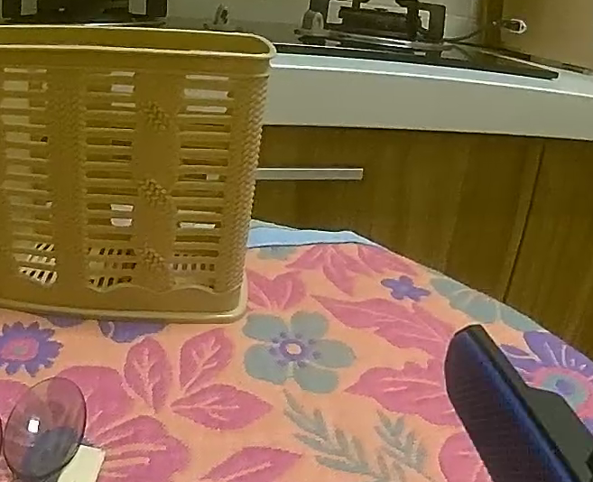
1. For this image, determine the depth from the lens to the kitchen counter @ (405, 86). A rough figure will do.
About 19 inches from the camera.
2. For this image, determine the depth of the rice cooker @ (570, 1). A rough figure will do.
About 31 inches from the camera.
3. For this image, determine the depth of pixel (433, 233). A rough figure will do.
About 23 inches from the camera.
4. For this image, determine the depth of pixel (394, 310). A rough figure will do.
About 13 inches from the camera.
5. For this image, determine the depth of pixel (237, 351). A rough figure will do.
About 11 inches from the camera.
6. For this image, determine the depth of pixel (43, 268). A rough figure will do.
About 11 inches from the camera.
